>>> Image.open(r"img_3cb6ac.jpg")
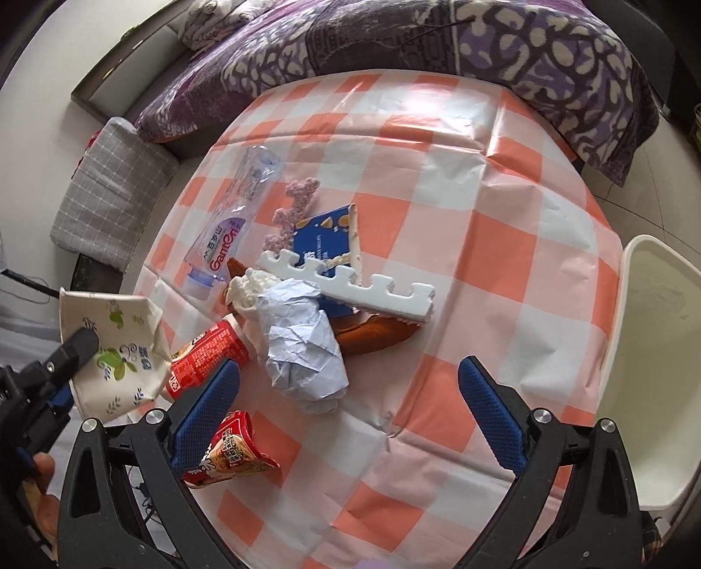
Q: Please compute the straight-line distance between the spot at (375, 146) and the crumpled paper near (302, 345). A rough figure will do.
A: 20 cm
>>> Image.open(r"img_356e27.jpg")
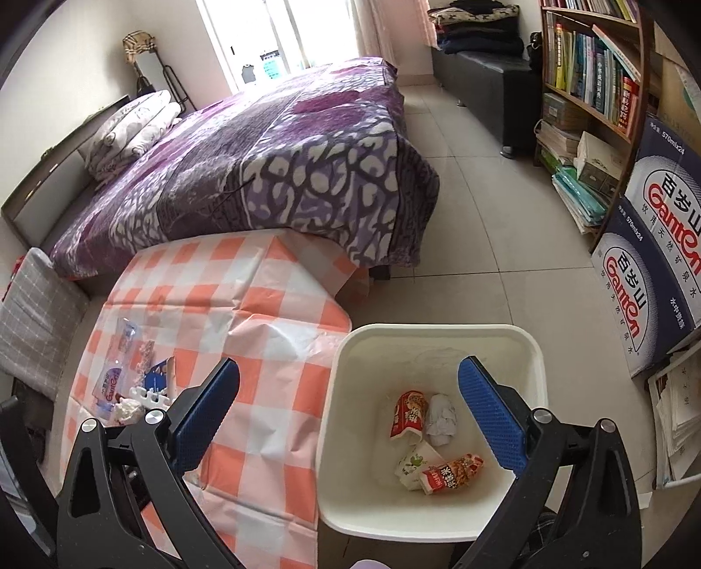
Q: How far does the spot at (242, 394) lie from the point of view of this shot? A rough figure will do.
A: 28 cm
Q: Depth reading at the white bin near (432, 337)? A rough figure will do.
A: 28 cm
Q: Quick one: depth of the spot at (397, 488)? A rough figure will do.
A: 36 cm
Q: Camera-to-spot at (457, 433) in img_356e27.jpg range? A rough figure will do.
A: 40 cm
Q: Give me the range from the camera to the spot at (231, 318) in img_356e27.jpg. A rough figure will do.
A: 33 cm
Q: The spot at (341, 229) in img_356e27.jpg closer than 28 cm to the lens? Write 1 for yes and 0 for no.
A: 0
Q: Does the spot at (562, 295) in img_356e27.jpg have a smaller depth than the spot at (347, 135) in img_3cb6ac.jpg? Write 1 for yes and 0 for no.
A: 0
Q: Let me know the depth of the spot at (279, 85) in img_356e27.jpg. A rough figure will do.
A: 105 cm
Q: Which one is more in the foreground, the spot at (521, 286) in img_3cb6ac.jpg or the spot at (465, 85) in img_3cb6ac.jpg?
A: The spot at (521, 286) in img_3cb6ac.jpg
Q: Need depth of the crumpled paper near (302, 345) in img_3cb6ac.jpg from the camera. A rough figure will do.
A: 17 cm
